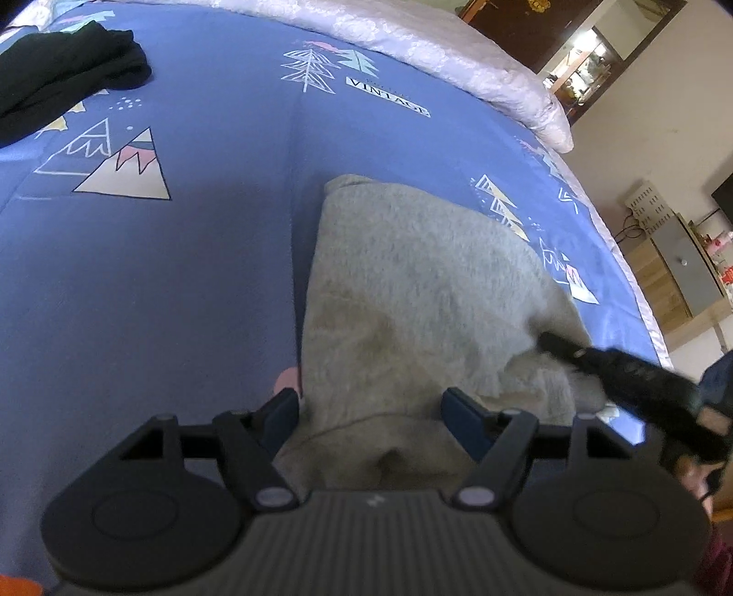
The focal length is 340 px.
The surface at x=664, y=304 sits 92.5 centimeters from the camera.
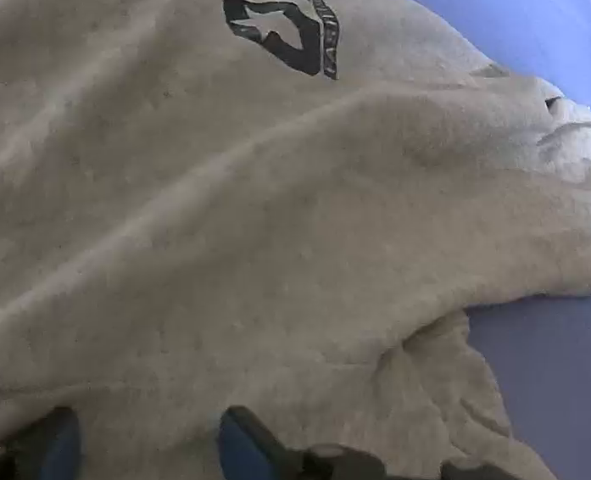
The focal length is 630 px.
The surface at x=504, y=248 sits 24.8 centimeters from the camera.
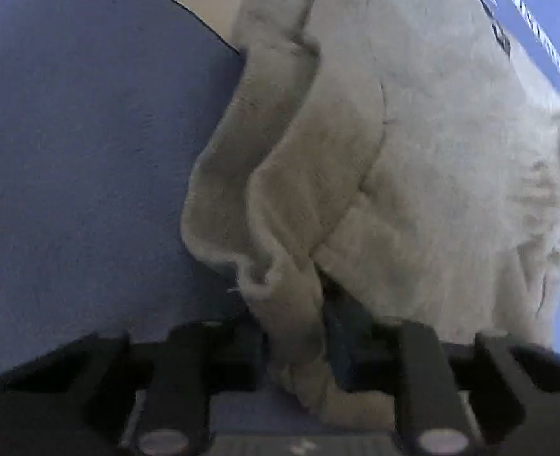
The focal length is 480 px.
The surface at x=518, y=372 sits 7.6 centimeters from the camera.
